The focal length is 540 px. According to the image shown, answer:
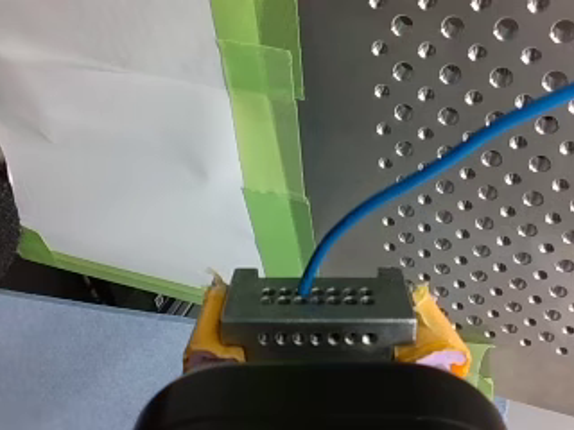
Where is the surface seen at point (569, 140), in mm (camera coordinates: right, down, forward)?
(119, -31, 224)

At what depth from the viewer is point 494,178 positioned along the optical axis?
252 millimetres

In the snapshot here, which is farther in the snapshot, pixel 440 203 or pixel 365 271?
pixel 365 271

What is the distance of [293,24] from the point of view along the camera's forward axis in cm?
24.3

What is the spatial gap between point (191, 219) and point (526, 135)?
23.0 centimetres

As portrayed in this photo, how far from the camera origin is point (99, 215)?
438 mm

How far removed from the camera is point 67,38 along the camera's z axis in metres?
0.327

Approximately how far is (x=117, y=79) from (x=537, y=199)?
0.790 feet

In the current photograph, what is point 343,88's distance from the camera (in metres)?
0.254

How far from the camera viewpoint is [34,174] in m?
0.452

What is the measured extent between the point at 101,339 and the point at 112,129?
0.226 m

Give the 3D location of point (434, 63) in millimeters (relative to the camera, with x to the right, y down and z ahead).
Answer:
(62, -63, 226)

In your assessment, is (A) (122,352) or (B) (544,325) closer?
(B) (544,325)

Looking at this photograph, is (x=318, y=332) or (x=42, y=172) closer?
(x=318, y=332)

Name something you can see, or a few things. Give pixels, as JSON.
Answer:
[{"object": "blue cable", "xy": [479, 137]}]

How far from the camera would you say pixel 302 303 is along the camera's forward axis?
0.123 metres

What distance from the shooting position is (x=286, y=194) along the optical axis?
0.319 meters

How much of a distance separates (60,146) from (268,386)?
0.372m
